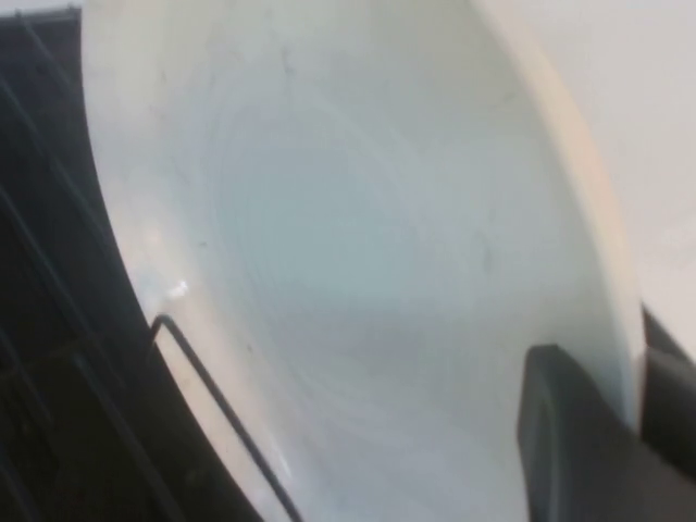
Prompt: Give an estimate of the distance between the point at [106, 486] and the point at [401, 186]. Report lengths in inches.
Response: Looks like 8.3 inches.

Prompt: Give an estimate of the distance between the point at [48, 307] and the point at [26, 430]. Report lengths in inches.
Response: Looks like 2.5 inches.

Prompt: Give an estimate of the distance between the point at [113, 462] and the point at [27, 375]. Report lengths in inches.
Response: Looks like 2.3 inches.

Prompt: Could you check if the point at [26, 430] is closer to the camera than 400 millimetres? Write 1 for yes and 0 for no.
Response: 1

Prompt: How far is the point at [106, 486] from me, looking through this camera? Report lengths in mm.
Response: 285 millimetres, roughly.

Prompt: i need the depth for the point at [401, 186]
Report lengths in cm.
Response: Around 14.8 centimetres.

